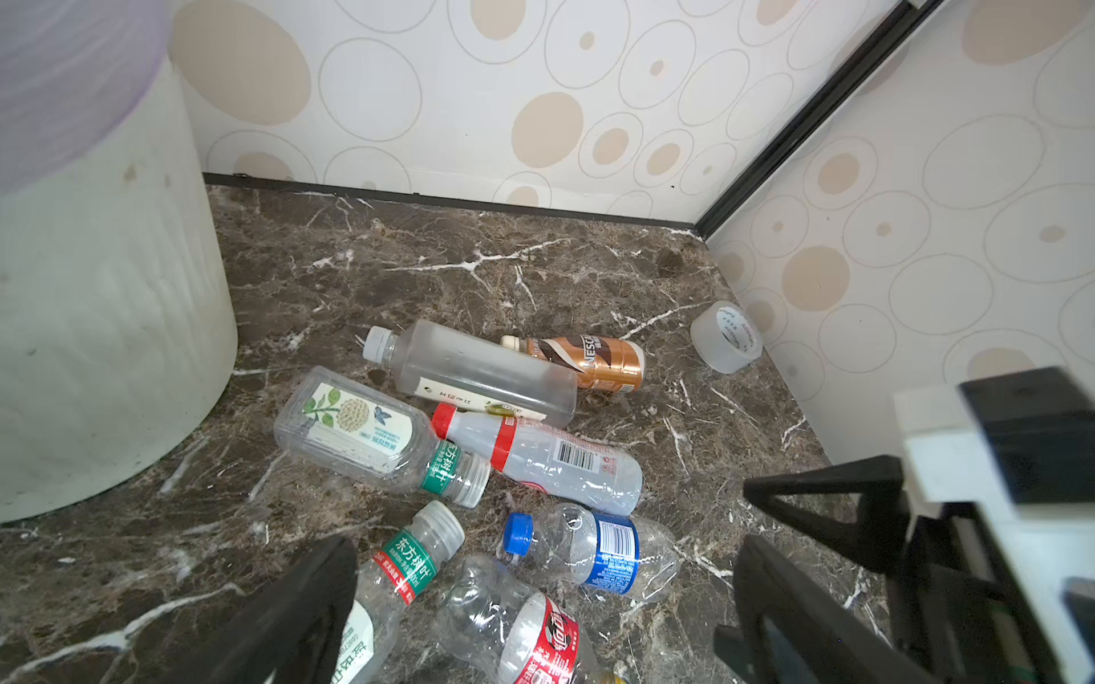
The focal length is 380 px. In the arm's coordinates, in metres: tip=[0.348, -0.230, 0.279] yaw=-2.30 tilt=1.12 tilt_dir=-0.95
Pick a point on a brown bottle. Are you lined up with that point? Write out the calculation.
Brown bottle: at (606, 359)
Going straight down, the gripper lands at: (406, 606)
Offset right in the image: about 0.170 m
Offset up in the image: about 0.214 m
Image right, in the arm's axes = (cos(yaw), sin(yaw)) = (cos(-2.30), sin(-2.30)) = (-0.666, -0.746)
Image up, in the arm's axes = (-sin(yaw), cos(yaw)) = (0.746, -0.666)
Move = offset right * image right + offset up * image up = 0.170 * (-0.666, -0.746) + 0.214 * (0.746, -0.666) = (0.046, -0.269) m
New position = tip + move = (0.348, -0.230) + (0.046, -0.269) = (0.394, -0.499) m
Length of the move = sqrt(0.046^2 + (-0.269)^2) = 0.273 m
Lined up (within 0.02 m)? 0.273 >= 0.02, so no
